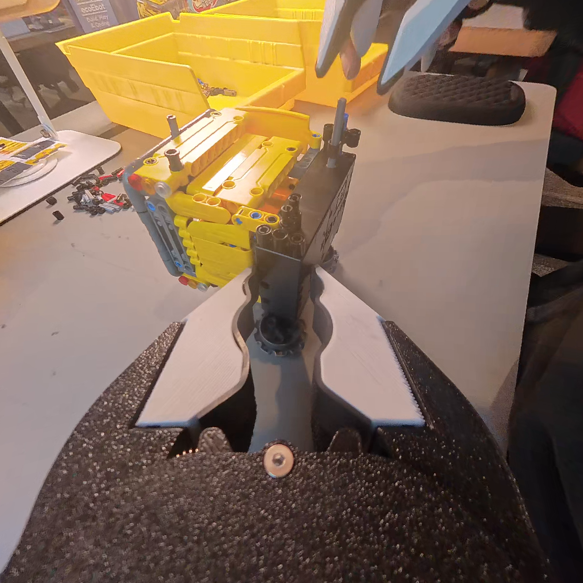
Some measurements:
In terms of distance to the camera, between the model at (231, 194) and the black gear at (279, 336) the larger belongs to the black gear.
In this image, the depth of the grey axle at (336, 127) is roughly fifteen centimetres.
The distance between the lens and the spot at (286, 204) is twelve centimetres.
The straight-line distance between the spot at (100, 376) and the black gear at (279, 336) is fourteen centimetres.
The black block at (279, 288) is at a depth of fourteen centimetres.
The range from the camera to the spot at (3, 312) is twenty-two centimetres.
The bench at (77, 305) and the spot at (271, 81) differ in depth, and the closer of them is the bench at (77, 305).
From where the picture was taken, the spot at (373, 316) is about ten centimetres away.
